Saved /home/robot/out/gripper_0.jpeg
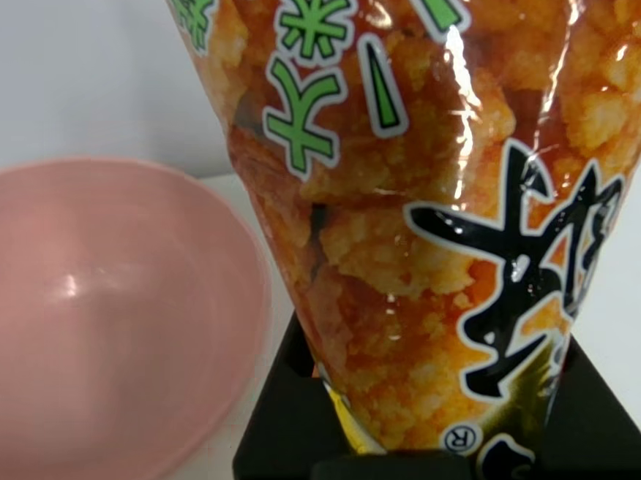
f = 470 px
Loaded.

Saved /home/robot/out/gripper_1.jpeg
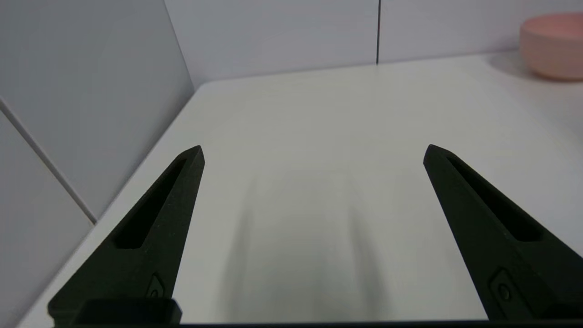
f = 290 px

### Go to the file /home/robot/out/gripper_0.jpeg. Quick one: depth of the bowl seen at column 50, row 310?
10.0 inches

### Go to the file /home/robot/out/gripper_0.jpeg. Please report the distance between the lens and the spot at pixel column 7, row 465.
7.8 inches

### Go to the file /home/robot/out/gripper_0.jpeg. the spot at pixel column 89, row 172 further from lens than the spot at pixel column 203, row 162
no

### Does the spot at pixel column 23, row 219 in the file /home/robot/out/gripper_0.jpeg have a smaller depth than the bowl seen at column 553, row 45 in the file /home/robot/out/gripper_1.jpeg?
yes

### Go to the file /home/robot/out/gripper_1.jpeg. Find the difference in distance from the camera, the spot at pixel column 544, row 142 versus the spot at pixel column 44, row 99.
1.9 inches

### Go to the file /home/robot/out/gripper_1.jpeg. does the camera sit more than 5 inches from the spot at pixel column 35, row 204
yes

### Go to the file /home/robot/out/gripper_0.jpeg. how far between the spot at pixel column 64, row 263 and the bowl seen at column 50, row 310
1.0 inches

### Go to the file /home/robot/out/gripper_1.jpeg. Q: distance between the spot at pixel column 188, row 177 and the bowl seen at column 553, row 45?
21.2 inches

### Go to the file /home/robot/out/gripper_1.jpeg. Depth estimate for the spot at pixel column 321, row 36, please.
23.1 inches

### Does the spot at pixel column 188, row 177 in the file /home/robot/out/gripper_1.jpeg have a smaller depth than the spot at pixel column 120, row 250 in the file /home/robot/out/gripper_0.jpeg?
yes

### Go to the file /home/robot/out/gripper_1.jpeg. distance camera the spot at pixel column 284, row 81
23.5 inches

